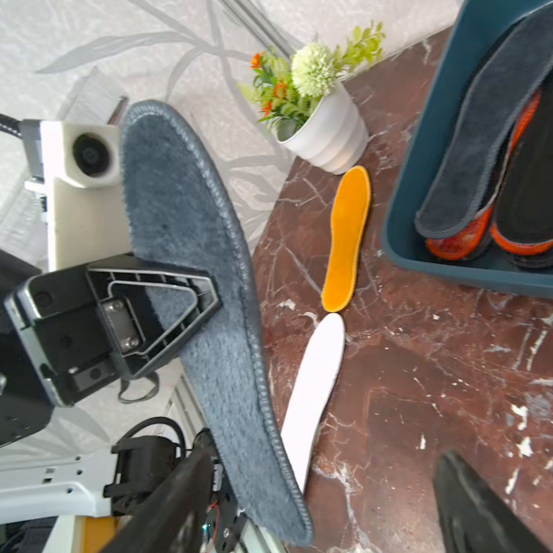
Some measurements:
* **the dark grey felt insole at <510, 77> approach depth from the gripper tips:** 31.0 cm
* **the dark grey felt insole at <510, 77> side relative to gripper (left/right):** right
* **Up or down in image to aim the gripper at the dark grey felt insole at <510, 77>:** up
